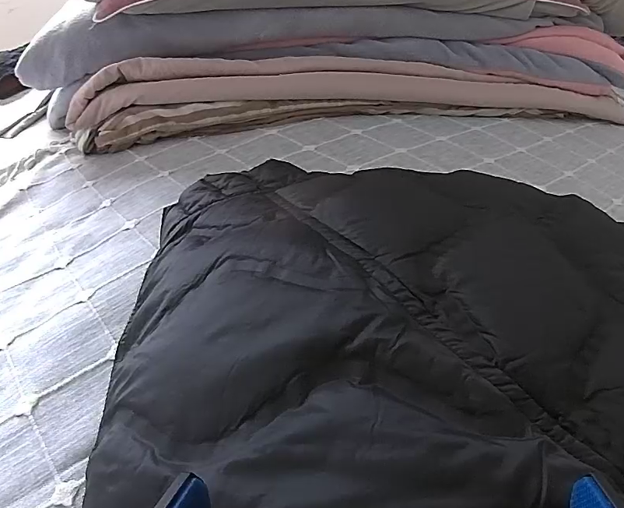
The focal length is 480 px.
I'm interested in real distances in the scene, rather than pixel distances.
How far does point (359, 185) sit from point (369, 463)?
154mm

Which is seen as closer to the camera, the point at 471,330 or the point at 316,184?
the point at 471,330

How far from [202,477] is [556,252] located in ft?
0.566

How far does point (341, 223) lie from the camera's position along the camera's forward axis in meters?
0.213

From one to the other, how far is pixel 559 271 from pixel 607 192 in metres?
0.403

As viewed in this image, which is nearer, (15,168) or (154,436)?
(154,436)

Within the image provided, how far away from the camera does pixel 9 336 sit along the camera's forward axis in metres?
0.303

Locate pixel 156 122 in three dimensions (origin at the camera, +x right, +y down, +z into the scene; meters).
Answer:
(-0.197, -0.169, 0.569)

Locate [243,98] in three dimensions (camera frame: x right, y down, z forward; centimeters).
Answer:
(-8.9, -19.7, 58.2)

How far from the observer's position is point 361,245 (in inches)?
7.72

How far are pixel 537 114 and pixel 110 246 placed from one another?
2.046 ft

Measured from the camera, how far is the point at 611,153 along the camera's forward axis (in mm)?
589

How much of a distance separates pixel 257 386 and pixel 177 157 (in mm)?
450

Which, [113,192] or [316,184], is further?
[113,192]

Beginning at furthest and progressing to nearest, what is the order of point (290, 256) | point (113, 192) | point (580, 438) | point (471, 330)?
point (113, 192) → point (290, 256) → point (471, 330) → point (580, 438)

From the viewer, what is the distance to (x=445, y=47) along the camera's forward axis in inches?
24.54

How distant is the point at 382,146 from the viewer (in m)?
0.550

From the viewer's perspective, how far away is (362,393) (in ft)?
0.459

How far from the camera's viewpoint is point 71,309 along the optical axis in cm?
32.9

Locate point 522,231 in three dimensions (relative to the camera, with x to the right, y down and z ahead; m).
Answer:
(0.095, -0.013, 0.204)

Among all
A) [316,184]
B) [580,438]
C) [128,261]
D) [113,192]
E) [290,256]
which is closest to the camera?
[580,438]

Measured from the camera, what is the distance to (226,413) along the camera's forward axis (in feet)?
0.473

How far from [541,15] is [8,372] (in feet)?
2.574
